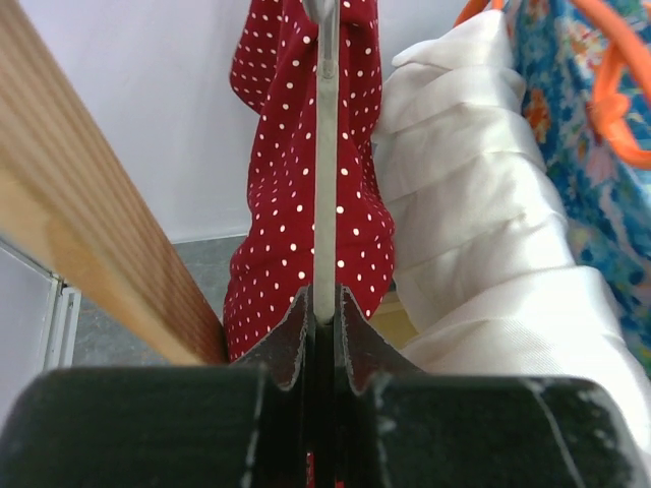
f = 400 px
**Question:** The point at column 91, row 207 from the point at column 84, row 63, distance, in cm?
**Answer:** As the crow flies, the point at column 91, row 207 to the point at column 84, row 63 is 34.4 centimeters.

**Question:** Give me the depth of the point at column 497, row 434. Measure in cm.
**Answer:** The point at column 497, row 434 appears at a camera distance of 3.1 centimeters.

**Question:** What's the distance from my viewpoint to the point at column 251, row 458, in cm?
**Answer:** In camera coordinates, the point at column 251, row 458 has a depth of 3.4 centimeters.

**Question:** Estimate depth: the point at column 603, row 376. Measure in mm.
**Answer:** The point at column 603, row 376 has a depth from the camera of 165 millimeters.

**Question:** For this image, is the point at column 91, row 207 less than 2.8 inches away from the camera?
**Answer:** No.

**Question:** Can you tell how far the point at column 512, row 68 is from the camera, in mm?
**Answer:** From where the picture was taken, the point at column 512, row 68 is about 263 millimeters away.

